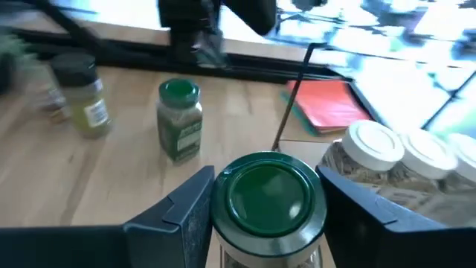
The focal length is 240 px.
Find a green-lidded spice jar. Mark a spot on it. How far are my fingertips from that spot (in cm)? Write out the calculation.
Where the fingertips would meet: at (265, 176), depth ≈ 10.9 cm
Green-lidded spice jar: at (179, 107), depth ≈ 26.3 cm
Ahead = object depth - fingertip depth = 26.3 - 10.9 = 15.4 cm
Right of the fingertips ≈ -7.9 cm
Down from the fingertips ≈ -4.8 cm
Straight-line distance = √(ahead² + right² + down²) = √(15.4² + (-7.9)² + (-4.8)²) = 18.0 cm
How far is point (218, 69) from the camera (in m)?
0.48
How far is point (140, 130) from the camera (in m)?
0.36
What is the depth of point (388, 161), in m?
0.18
